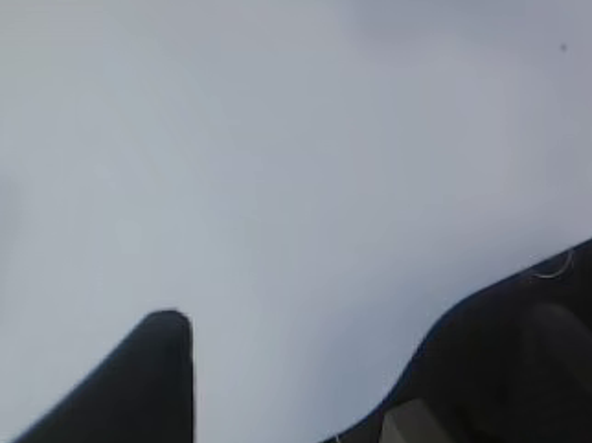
<question>Tell me the distance from the viewpoint to the spot at pixel (425, 217). I need it in inches.</question>
<answer>Close to 12.9 inches.</answer>
<question>Estimate how far the spot at pixel (488, 317) lies from the spot at pixel (313, 364) in the physical scene. I need it in inches.</question>
<answer>That's roughly 3.0 inches.</answer>
<question>Using depth, how far is the spot at pixel (337, 302) from the spot at pixel (249, 142)? I need it in inches.</question>
<answer>2.6 inches</answer>
<question>Depth estimate for the spot at pixel (488, 317), please. I need it in inches.</question>
<answer>Close to 14.1 inches.</answer>
<question>please estimate depth for the spot at pixel (249, 142)
I need it in inches.</question>
<answer>Close to 12.8 inches.</answer>
<question>Compute the depth of the spot at pixel (318, 385) in camera coordinates. I need it in inches.</question>
<answer>The spot at pixel (318, 385) sits about 13.0 inches away.</answer>
<question>Camera-to-spot at pixel (313, 364) range? I need it in inches.</question>
<answer>Close to 12.9 inches.</answer>
<question>How far into the scene is the spot at pixel (96, 125), counting from the camera? I need it in inches.</question>
<answer>Estimated at 12.7 inches.</answer>
